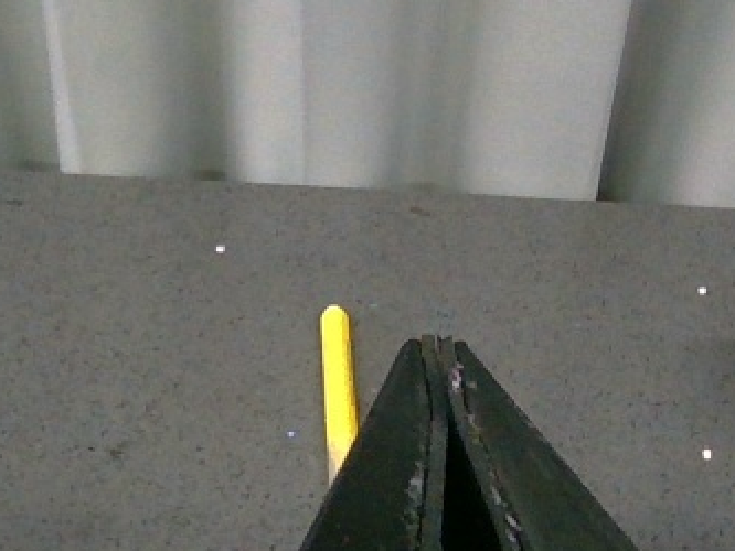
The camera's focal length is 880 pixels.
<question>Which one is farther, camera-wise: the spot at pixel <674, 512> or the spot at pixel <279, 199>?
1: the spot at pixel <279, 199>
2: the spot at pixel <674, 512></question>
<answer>1</answer>
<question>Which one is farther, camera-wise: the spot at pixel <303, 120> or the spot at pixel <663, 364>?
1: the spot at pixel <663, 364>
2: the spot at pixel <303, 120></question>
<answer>2</answer>
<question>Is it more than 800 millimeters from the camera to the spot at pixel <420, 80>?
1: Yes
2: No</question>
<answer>2</answer>
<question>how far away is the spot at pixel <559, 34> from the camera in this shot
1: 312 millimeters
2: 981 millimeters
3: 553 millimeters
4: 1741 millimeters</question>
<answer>3</answer>
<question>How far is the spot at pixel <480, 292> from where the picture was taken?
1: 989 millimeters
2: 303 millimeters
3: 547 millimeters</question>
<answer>3</answer>
